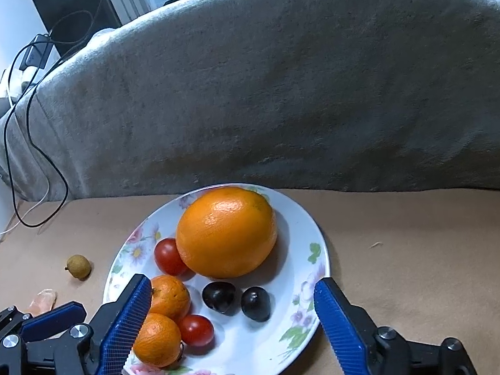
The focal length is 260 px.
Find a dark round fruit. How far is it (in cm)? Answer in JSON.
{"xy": [255, 305], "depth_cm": 16.3}
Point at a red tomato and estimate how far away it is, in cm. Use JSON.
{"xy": [198, 332], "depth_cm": 15.9}
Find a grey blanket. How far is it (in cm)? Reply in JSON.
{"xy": [321, 76], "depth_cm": 15.0}
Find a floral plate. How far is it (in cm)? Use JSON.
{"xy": [249, 353], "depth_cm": 14.7}
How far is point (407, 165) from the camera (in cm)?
18.0
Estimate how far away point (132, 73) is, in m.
0.18
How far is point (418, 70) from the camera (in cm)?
11.8
